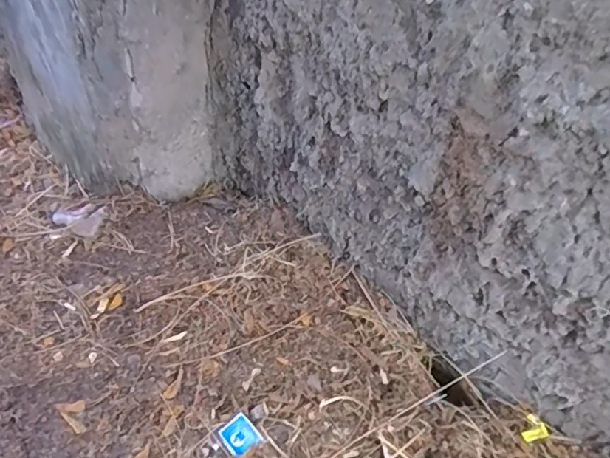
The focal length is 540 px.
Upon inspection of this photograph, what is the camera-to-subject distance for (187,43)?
1200mm

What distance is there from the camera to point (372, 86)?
3.198 ft

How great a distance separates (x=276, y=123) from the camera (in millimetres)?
1186

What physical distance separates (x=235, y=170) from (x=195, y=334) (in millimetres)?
487

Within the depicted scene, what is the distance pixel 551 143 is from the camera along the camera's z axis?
0.783m

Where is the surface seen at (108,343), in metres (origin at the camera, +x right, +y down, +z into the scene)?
(-0.397, 0.231, 1.050)

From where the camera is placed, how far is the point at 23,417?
3.053 ft

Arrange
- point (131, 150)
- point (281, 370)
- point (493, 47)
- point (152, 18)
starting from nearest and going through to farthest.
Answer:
point (493, 47) → point (281, 370) → point (152, 18) → point (131, 150)

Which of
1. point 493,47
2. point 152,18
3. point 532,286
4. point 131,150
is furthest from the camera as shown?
point 131,150

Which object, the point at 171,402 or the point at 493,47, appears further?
the point at 171,402

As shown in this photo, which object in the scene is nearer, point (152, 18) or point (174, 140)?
point (152, 18)

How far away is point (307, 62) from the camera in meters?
1.066

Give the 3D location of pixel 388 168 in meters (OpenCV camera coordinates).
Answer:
(0.151, -0.110, 1.017)

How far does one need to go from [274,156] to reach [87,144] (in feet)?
1.647

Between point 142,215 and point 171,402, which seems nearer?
point 171,402

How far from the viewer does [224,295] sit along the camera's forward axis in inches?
43.95

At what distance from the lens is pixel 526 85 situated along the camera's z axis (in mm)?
772

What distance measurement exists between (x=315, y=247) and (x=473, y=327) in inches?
14.88

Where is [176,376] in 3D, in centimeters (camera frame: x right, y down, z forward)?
(-24.6, 28.3, 99.9)

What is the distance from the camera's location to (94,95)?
1.244m

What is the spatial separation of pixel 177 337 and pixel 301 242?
1.134ft

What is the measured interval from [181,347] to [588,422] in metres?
0.728

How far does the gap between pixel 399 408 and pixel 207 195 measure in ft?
2.354
